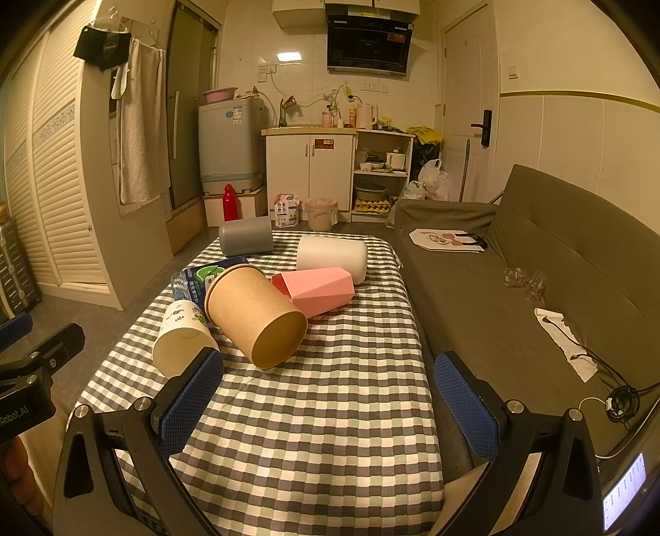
Pixel <497, 188> closer than pixel <200, 385>? (Y/N) N.
Say which is more distant from the camera: pixel <176, 94> or pixel <520, 228>. Checking pixel <176, 94> against pixel <520, 228>, the farther from the camera turns out to be pixel <176, 94>.
distance pixel <419, 215> and pixel <497, 188>
Roughly is fine. Taking depth into account, pixel <419, 215> and pixel <497, 188> are 23 inches apart.
distance camera pixel <419, 215>
Roughly is fine. The scene depth at pixel <419, 215> is 45 inches.
